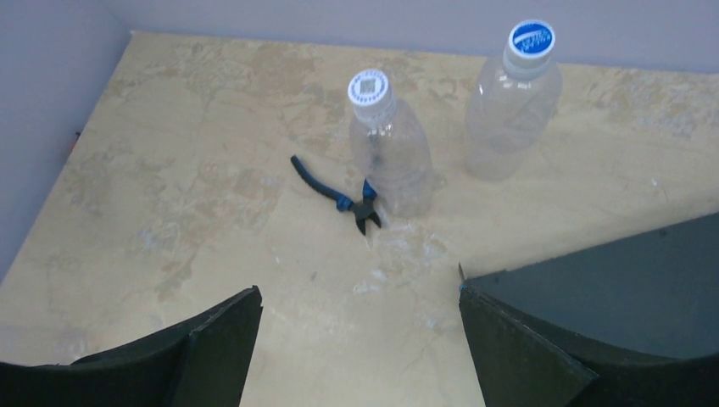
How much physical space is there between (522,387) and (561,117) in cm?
42.3

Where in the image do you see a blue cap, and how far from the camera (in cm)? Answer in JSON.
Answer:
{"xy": [532, 38], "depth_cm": 24.0}

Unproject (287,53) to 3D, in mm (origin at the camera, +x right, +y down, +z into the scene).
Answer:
(-120, -236, 563)

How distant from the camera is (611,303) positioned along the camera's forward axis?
1.071ft

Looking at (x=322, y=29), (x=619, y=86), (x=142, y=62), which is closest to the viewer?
(x=619, y=86)

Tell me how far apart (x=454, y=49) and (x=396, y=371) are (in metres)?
0.409

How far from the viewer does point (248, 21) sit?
0.559 meters

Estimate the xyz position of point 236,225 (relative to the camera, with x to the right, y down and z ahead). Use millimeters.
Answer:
(-172, 23, 487)

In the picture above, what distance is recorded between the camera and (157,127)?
574mm

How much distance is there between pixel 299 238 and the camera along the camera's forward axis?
460 mm

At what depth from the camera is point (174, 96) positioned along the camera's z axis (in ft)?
1.928

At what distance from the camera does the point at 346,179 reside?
47.2 cm

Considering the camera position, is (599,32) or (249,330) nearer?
(249,330)

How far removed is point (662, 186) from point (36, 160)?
86.3 cm

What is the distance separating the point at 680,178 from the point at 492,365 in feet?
1.347

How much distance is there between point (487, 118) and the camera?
307 mm

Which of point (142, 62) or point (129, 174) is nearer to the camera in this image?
point (129, 174)

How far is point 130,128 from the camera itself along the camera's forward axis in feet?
1.922

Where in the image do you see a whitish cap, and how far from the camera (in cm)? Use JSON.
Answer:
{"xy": [369, 86], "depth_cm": 24.9}
